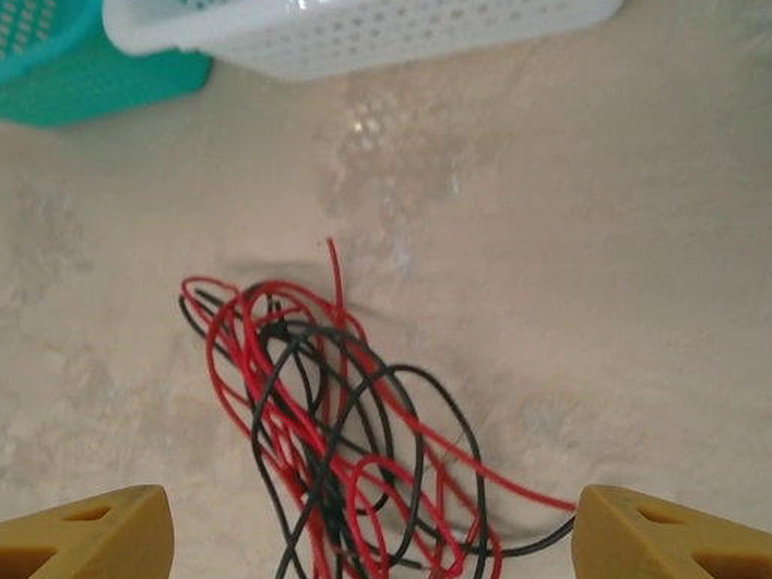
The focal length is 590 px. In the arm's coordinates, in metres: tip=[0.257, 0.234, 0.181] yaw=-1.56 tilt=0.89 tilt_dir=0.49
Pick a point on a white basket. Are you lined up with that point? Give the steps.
White basket: pixel (284, 11)
Going straight down, the gripper lands at: (588, 491)
Gap right in the picture ≈ -0.073 m
Gap up in the picture ≈ 0.178 m
Picture right, in the arm's axes = (cos(yaw), sin(yaw)) = (cos(-1.56), sin(-1.56)) = (0.011, -1.000)
Picture up, in the arm's axes = (-sin(yaw), cos(yaw)) = (1.000, 0.011)
Move = gap right · picture right + gap up · picture up = -0.073 · (0.011, -1.000) + 0.178 · (1.000, 0.011) = (0.177, 0.075) m
Target = tip + move = (0.257, 0.234) + (0.177, 0.075) = (0.434, 0.309) m
Length of the move = √(0.177² + 0.075²) = 0.192 m
Lined up (within 0.02 m)? 0.192 ≥ 0.02, so no
